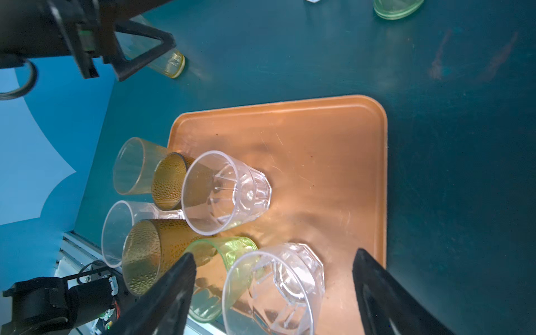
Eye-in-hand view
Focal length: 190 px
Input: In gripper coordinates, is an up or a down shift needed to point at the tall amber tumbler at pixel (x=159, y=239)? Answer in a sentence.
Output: In the end effector's frame, pointing straight at the tall amber tumbler at pixel (x=159, y=239) requires the gripper to move down.
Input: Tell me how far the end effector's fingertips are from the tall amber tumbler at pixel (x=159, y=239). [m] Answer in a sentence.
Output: The straight-line distance between the gripper tips and the tall amber tumbler at pixel (x=159, y=239) is 0.176 m.
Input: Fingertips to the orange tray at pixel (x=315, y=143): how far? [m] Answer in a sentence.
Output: From the fingertips, the distance to the orange tray comes to 0.183 m.
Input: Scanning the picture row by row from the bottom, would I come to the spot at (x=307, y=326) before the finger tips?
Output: Yes.
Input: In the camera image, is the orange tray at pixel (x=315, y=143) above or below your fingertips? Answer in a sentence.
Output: The orange tray at pixel (x=315, y=143) appears above the fingertips in the camera image.
